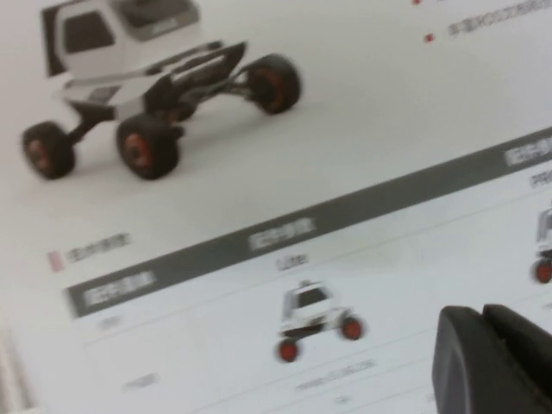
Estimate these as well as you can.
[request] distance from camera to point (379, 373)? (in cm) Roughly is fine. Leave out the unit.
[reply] 16
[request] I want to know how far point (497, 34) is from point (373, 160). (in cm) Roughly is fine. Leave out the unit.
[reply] 6
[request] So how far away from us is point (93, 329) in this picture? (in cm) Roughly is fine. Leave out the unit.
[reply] 15
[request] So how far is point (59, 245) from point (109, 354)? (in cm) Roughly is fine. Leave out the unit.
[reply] 4
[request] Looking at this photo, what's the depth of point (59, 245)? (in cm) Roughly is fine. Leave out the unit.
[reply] 16
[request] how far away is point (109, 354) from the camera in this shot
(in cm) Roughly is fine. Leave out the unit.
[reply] 16
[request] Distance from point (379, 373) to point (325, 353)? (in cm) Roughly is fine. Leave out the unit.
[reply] 2
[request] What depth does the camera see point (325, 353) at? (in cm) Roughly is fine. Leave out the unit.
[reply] 16
